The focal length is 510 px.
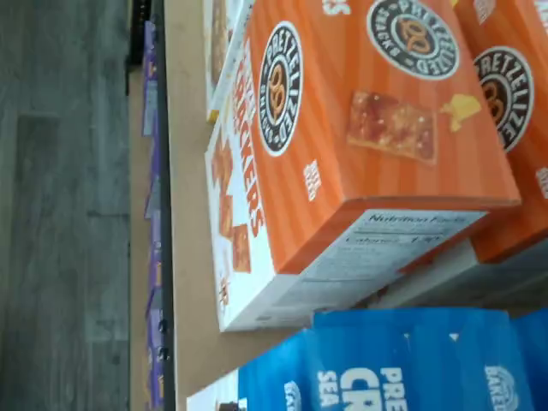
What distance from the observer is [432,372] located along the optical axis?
0.389ft

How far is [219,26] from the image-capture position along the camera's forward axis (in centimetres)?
36.5

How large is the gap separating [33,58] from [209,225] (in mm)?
1048

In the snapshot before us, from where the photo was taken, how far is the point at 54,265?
1.028m

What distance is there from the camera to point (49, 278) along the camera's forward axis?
1.014m

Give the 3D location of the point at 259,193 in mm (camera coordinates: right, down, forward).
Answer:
(-11, -10, 251)

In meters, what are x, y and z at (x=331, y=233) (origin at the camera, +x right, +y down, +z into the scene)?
(0.019, 0.007, 0.192)

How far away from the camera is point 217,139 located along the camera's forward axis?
35.0 cm

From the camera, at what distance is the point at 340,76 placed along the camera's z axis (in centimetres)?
18.6

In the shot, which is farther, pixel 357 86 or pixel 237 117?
pixel 237 117

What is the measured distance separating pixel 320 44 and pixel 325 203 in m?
0.059

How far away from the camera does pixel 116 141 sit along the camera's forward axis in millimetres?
1182

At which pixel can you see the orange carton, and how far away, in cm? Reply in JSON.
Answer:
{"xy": [342, 145], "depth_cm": 17.4}

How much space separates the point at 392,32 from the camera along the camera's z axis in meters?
0.200

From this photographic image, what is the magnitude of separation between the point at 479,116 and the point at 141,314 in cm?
87.1

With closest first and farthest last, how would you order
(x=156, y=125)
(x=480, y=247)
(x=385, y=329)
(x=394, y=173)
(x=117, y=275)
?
(x=385, y=329)
(x=394, y=173)
(x=480, y=247)
(x=156, y=125)
(x=117, y=275)

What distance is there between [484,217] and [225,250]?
17.0 centimetres

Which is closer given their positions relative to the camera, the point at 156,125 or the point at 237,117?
the point at 237,117
